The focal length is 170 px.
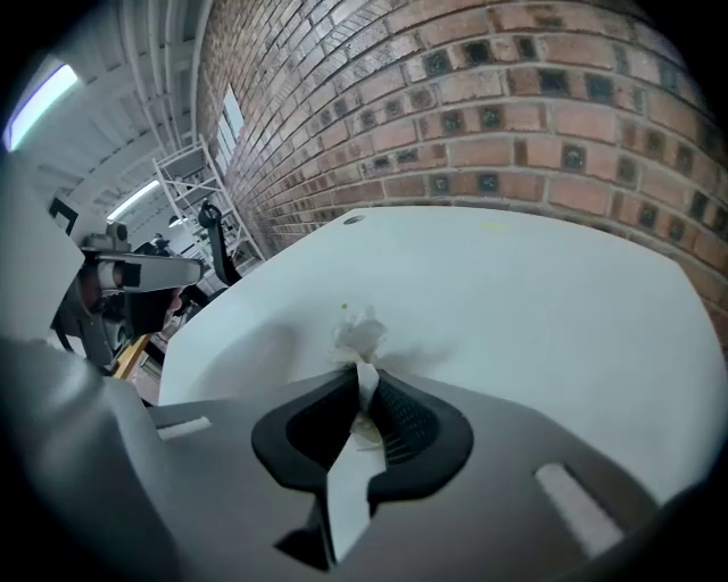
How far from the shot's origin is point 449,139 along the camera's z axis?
244 millimetres

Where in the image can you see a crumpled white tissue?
(362, 334)

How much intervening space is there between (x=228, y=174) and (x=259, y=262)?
4.424 feet

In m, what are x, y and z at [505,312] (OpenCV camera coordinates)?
(0.114, 0.021, 0.117)

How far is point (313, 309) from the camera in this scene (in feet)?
0.612

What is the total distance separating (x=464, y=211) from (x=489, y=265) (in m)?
0.181

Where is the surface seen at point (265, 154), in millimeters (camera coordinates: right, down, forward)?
(-492, -653, 642)

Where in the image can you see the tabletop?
[546,296]

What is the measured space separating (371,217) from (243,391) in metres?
0.395

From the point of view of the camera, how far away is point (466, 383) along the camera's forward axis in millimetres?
90

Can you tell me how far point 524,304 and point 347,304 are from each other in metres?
0.168

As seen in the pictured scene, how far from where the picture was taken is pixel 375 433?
0.097m

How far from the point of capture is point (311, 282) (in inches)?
9.23

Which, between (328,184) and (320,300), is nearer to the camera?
(320,300)

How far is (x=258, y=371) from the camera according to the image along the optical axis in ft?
0.456

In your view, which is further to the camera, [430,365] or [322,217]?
[322,217]

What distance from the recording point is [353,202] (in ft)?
1.704

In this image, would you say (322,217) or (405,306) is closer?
(405,306)

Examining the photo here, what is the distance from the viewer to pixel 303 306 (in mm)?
197
